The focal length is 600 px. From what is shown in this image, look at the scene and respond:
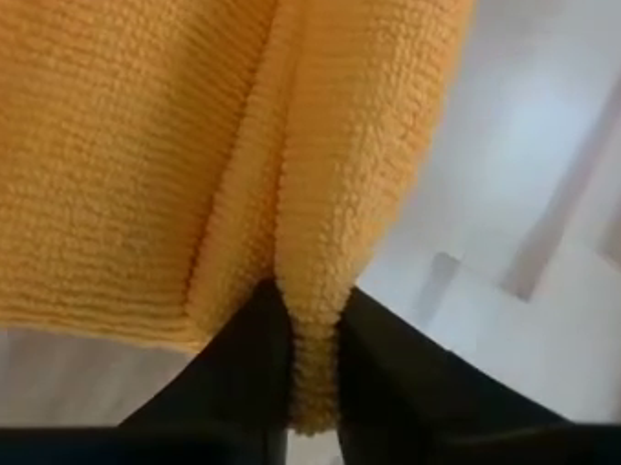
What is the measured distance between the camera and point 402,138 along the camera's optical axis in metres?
0.098

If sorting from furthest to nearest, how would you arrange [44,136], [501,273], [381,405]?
[501,273]
[44,136]
[381,405]

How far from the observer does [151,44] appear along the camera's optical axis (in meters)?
0.102

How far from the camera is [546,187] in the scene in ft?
0.624

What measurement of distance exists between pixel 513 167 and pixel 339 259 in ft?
0.346

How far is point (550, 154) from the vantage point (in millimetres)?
187

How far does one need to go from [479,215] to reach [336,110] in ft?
0.301

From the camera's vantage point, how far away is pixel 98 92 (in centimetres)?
9.8

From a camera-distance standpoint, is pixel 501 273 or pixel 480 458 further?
pixel 501 273

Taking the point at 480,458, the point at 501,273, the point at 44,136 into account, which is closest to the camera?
the point at 480,458

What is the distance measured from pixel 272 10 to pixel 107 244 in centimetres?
5.6

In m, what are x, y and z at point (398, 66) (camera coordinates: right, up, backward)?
(0.014, 0.027, -0.097)

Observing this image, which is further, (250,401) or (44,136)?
(44,136)

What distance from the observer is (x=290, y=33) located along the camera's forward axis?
113mm

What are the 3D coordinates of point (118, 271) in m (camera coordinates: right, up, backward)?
(-0.036, -0.007, -0.107)

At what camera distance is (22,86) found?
9.3 cm

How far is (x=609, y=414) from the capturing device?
24.7 centimetres

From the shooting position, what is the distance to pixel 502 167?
0.581 feet

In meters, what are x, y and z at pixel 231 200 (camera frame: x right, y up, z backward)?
(-0.015, 0.006, -0.112)

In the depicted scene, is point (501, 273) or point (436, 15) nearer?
point (436, 15)

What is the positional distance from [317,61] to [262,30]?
0.065 ft

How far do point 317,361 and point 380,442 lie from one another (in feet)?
0.062

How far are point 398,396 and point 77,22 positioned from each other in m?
0.078
